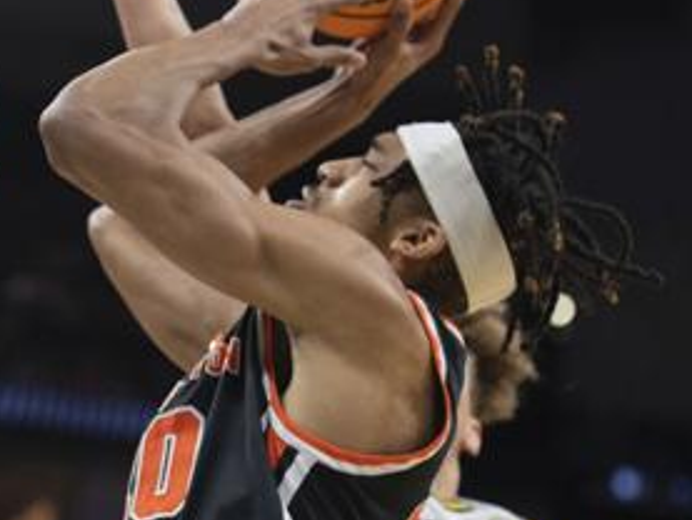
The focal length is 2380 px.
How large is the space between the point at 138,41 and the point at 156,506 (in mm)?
1187

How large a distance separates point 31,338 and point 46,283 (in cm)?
83

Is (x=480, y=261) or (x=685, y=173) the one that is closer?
(x=480, y=261)

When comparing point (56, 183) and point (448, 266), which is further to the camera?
point (56, 183)

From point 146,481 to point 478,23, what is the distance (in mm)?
18151

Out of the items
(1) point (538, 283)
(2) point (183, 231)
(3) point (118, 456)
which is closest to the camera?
(2) point (183, 231)

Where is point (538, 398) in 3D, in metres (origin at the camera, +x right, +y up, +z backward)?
(1.71, -1.24, -21.43)

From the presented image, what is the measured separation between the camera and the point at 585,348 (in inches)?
949

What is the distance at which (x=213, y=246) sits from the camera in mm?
3451

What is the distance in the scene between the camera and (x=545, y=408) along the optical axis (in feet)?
71.3

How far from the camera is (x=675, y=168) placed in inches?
890

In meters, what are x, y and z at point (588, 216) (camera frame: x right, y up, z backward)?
(0.43, 0.08, -4.32)

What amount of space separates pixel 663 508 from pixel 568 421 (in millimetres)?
1233

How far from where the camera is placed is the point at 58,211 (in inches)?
890

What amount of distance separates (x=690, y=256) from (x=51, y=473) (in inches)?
257

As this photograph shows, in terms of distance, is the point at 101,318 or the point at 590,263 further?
the point at 101,318

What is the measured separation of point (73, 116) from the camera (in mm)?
3493

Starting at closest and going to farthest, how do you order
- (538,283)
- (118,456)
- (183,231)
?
(183,231) → (538,283) → (118,456)

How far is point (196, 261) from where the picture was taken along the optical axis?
347 centimetres

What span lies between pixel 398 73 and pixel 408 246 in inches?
15.1

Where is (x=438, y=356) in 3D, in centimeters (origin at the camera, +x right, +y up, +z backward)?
(14, -14, -356)

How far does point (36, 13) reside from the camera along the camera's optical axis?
880 inches

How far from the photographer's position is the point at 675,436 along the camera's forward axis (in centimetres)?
2156
